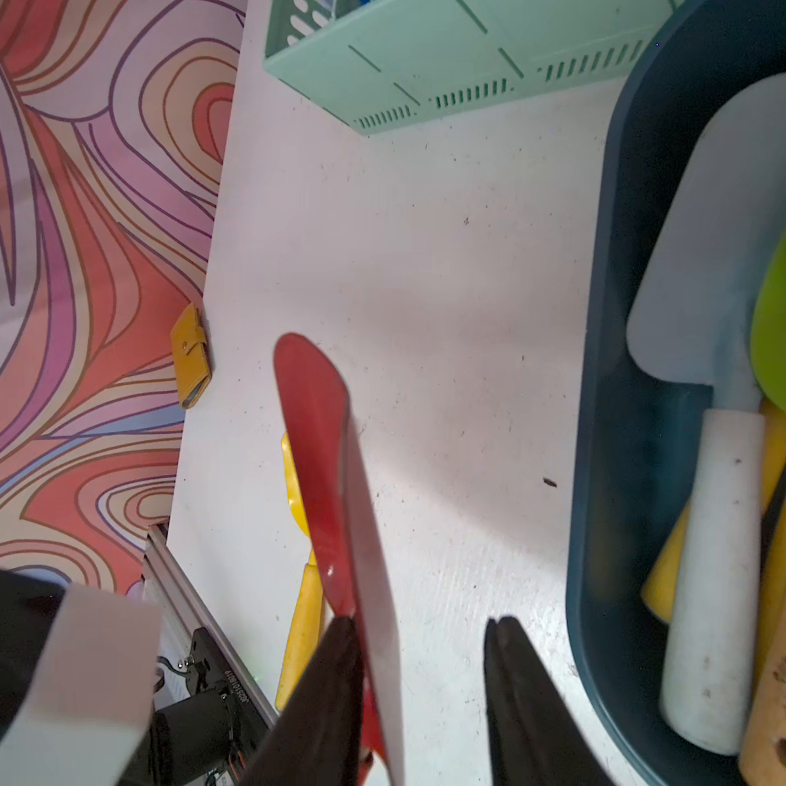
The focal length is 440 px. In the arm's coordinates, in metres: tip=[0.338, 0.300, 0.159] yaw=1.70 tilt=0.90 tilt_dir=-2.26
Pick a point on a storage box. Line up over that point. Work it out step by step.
Storage box: pixel (608, 408)
Going straight down, the gripper lands at: (586, 574)
Error right in the picture ≈ 0.009 m
Error up in the picture ≈ 0.054 m
Picture right, in the arm's axes = (cos(yaw), sin(yaw)) = (cos(1.70), sin(1.70)) = (-0.129, 0.992)
Picture up, in the arm's axes = (-sin(yaw), cos(yaw)) = (-0.992, -0.129)
Move = error right · picture right + error up · picture up = 0.009 · (-0.129, 0.992) + 0.054 · (-0.992, -0.129) = (-0.055, 0.002) m
New position = tip + move = (0.338, 0.300) + (-0.055, 0.002) = (0.283, 0.302) m
Distance to move = √((-0.055)² + 0.002²) = 0.055 m
Lined up before moving (within 0.02 m)? 0.055 ≥ 0.02, so no
